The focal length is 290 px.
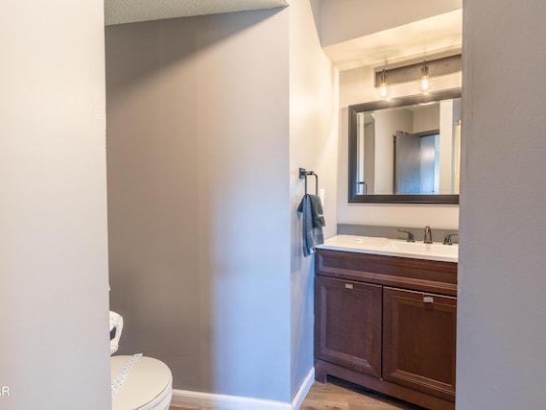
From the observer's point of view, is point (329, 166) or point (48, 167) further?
point (329, 166)

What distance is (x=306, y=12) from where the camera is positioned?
5.69 feet

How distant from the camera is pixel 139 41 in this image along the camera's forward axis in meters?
1.71

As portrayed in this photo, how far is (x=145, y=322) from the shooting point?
5.90 ft

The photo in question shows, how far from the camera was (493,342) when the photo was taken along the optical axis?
56 centimetres

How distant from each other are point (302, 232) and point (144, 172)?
3.31ft

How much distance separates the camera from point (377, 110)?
2220 millimetres

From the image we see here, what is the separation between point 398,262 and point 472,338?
1.08m

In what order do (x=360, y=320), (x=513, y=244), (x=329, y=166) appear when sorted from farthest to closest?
1. (x=329, y=166)
2. (x=360, y=320)
3. (x=513, y=244)

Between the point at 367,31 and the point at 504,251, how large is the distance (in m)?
1.78

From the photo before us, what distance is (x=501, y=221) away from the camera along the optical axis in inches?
21.1

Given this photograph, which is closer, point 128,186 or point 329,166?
point 128,186

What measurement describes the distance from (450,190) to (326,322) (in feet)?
4.00

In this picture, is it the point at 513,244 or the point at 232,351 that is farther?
the point at 232,351

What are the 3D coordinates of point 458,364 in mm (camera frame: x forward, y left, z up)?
(715, -455, -391)

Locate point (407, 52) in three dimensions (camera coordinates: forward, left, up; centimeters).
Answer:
(204, -94, 107)

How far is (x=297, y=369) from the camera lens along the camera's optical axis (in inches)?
67.6

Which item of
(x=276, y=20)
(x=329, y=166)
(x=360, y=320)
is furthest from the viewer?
(x=329, y=166)

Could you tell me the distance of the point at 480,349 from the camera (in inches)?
23.9

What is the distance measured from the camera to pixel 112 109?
5.81 ft

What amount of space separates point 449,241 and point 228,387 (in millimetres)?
1668

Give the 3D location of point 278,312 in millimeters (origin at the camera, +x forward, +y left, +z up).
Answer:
(1586, -31, -585)

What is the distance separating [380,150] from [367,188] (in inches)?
12.1
